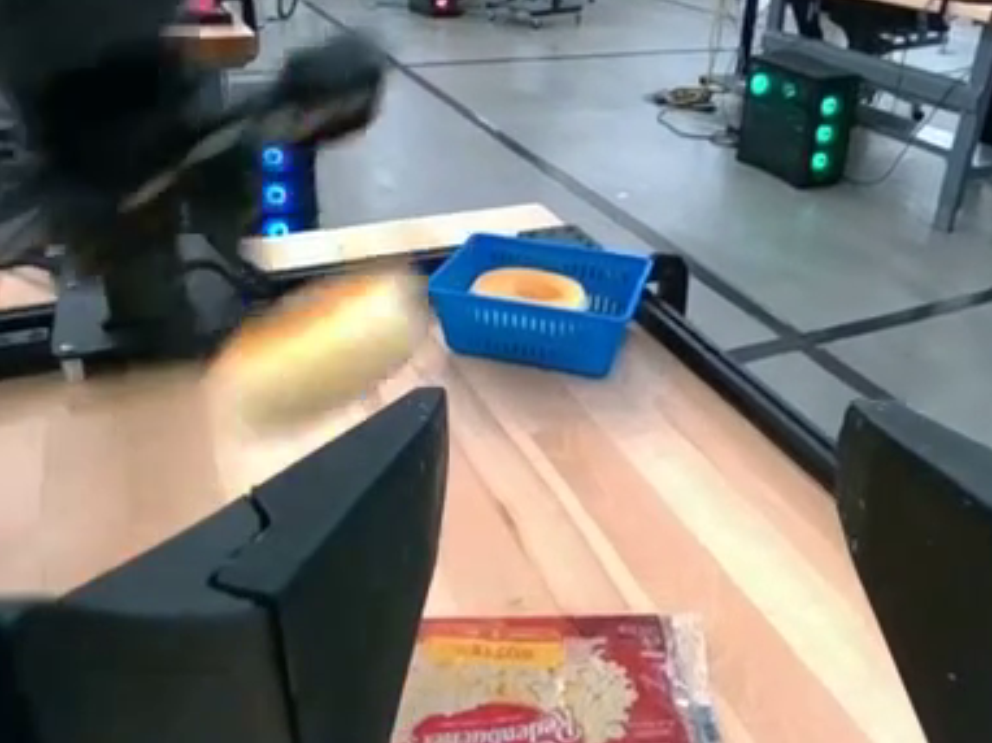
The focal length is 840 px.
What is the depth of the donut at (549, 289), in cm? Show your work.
Physical size ≈ 9.0 cm
Edges: (477, 278), (585, 294)
Apparent size = sqrt((585 - 477)^2 + (294 - 278)^2) = 109 px
Depth = focal length * physical size / apparent size = 840 * 9.0 / 109 = 69.4 cm
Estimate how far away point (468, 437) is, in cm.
55.4
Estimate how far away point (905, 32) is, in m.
3.583
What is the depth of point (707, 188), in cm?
350.3
